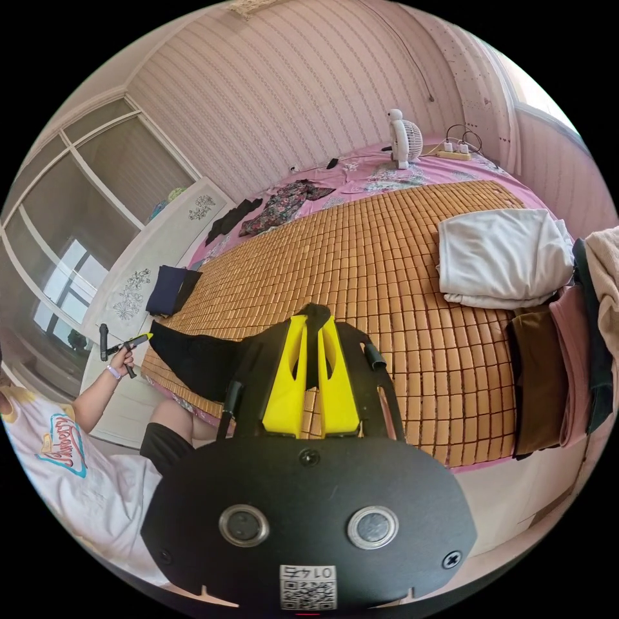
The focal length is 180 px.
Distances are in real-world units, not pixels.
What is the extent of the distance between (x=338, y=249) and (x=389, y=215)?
0.217 m

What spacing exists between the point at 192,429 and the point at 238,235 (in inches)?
43.46

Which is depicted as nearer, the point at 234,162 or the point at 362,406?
the point at 362,406

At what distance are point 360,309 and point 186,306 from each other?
0.969 meters

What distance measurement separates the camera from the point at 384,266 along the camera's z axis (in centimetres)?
41.7

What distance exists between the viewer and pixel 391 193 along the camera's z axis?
22.56 inches

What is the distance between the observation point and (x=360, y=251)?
0.481m

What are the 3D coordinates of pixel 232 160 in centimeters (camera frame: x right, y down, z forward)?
(-79.9, -158.7, 135.1)

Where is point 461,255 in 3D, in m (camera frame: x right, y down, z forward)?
(0.311, -0.122, 0.279)

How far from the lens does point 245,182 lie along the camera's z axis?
156.5 centimetres

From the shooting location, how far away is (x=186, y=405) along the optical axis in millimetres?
519

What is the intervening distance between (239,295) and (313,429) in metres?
0.536

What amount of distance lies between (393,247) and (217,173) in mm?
2109

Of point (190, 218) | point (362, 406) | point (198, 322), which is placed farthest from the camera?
point (190, 218)

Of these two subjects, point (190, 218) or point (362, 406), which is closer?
point (362, 406)

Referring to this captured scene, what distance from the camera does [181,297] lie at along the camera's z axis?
0.943 m

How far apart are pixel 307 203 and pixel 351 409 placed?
987 millimetres

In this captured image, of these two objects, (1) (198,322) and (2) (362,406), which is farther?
(1) (198,322)

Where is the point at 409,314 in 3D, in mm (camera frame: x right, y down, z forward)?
(195, -2, 322)

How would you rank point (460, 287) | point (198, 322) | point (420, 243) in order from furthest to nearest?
point (198, 322), point (420, 243), point (460, 287)

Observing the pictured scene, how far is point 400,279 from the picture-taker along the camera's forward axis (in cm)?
37.3

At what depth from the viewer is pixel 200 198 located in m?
1.411

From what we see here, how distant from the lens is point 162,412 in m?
0.468
